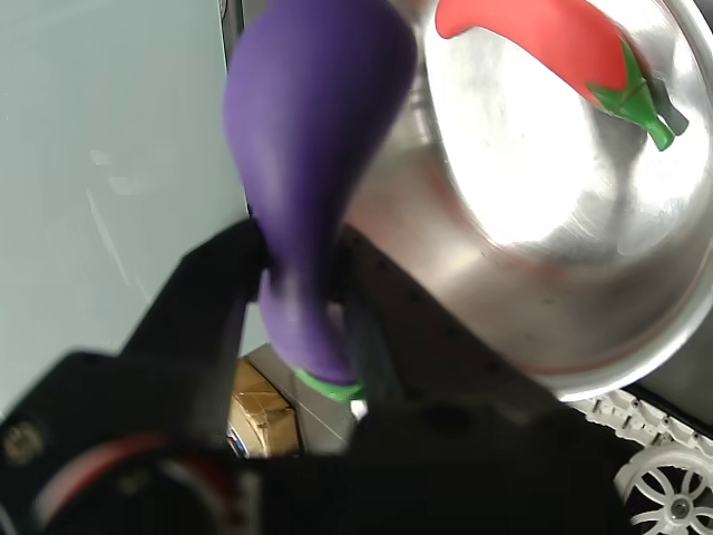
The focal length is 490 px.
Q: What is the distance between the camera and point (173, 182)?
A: About 439 millimeters.
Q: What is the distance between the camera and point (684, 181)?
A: About 174 millimeters.
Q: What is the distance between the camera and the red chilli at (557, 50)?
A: About 170 millimeters.
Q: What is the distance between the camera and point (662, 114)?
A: About 170 millimeters.
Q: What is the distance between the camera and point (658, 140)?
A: About 162 millimeters.
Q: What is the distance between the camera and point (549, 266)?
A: About 248 millimeters.
